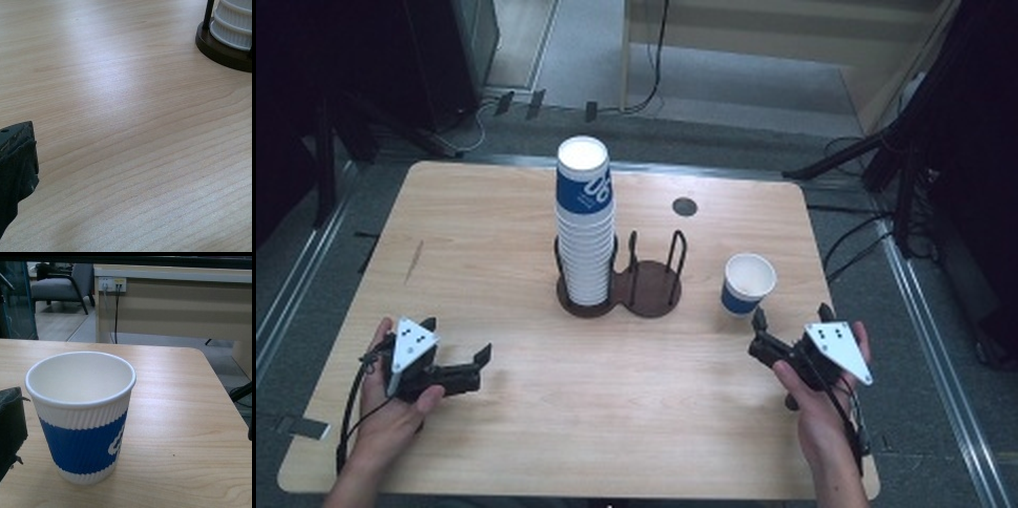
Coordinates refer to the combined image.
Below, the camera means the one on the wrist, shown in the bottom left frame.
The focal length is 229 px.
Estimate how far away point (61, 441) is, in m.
0.158
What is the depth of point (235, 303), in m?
1.398
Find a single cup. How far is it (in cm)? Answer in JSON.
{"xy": [81, 413], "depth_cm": 14.0}
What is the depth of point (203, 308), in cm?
143.4
